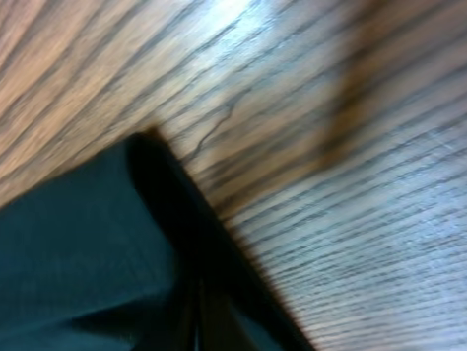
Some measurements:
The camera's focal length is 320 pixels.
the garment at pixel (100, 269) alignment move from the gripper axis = 4.0 cm left, then 2.1 cm down
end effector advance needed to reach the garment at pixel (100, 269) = 3.4 cm
